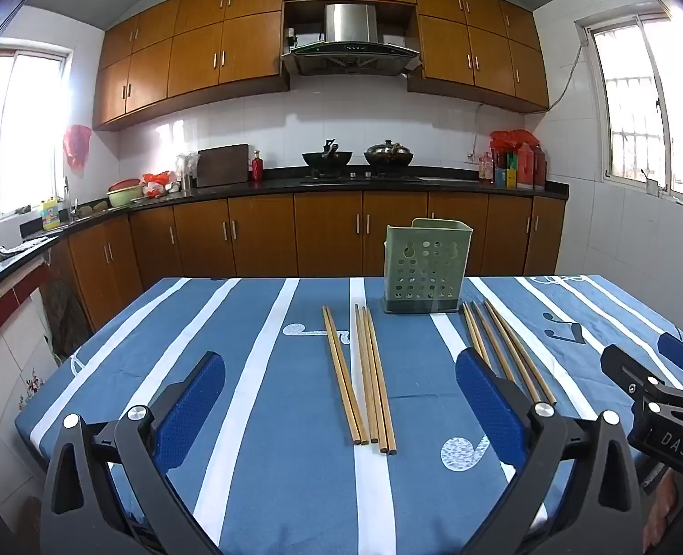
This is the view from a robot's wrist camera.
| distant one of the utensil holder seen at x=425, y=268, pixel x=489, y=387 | utensil holder seen at x=425, y=268 |
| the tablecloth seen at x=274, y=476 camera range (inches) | 7.4 |
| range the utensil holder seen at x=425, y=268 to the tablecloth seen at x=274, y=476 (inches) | 13.8 |
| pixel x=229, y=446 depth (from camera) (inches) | 8.4 |
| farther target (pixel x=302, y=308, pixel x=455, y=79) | pixel x=455, y=79 |
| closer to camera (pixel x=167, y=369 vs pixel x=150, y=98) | pixel x=167, y=369 |
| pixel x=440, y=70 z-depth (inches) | 54.5 |
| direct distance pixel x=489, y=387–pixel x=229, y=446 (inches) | 9.4 |
